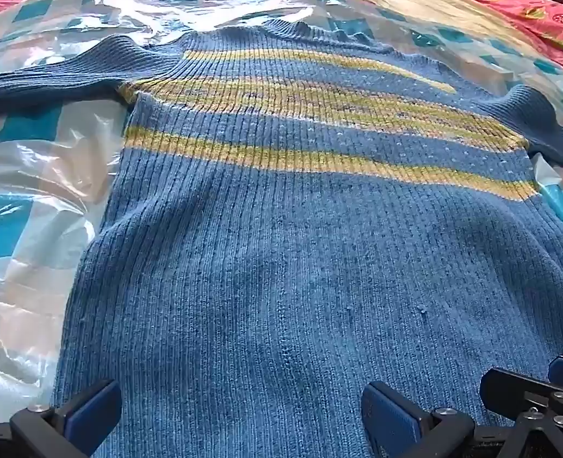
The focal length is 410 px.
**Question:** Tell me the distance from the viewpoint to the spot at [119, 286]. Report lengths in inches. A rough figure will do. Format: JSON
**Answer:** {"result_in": 7}

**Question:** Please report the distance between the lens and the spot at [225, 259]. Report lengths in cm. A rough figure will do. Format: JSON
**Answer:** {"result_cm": 21}

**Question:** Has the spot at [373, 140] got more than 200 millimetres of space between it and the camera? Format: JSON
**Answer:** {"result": true}

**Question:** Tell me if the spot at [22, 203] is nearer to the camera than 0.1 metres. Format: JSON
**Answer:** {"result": false}

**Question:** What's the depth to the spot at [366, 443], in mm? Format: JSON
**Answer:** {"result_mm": 142}

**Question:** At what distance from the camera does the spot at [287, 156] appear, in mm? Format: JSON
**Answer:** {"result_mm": 273}

